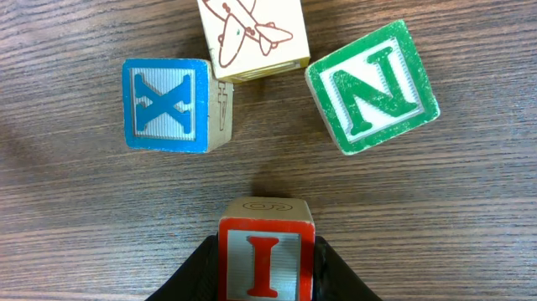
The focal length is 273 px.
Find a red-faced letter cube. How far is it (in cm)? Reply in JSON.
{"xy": [265, 264], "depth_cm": 8.3}
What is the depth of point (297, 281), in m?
0.083
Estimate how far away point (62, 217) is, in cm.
13.8
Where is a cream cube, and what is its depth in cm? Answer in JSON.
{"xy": [251, 39], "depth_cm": 8.0}
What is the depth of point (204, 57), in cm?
11.3
